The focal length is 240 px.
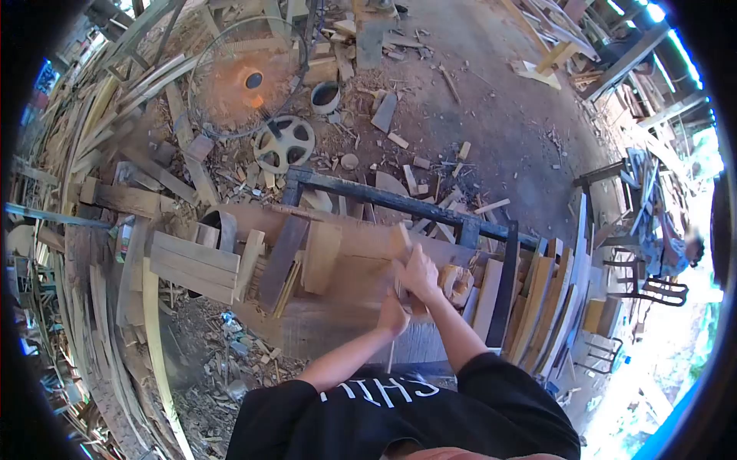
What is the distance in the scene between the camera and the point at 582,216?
0.642m

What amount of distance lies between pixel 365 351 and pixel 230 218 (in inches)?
19.70

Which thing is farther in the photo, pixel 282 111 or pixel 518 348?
pixel 282 111

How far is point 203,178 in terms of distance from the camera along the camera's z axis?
47.95 inches

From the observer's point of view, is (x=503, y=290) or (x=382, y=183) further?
(x=382, y=183)

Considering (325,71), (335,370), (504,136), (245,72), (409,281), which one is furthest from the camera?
(504,136)

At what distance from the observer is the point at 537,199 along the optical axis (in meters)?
1.406

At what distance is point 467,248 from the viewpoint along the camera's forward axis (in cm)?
64.9

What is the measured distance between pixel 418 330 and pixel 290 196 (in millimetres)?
500

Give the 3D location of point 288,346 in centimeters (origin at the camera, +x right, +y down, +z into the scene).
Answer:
(-20.1, 28.9, 51.7)

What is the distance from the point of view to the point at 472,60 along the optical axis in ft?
5.048

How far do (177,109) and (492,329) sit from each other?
2.276 meters

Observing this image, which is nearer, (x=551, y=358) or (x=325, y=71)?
(x=551, y=358)

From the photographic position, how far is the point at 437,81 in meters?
1.441

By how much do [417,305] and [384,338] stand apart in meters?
0.146

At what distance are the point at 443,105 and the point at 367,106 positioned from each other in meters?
0.544

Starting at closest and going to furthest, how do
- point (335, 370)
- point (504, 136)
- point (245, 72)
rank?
point (335, 370), point (245, 72), point (504, 136)

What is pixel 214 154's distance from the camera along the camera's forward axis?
50.22 inches

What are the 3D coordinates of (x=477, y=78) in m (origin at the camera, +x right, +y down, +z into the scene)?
(0.900, -1.263, 1.503)

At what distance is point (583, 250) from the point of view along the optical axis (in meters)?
0.643

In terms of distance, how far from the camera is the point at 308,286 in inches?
23.54

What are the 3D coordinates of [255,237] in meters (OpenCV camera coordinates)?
(-0.305, 0.016, 0.585)

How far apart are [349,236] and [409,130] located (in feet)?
3.382
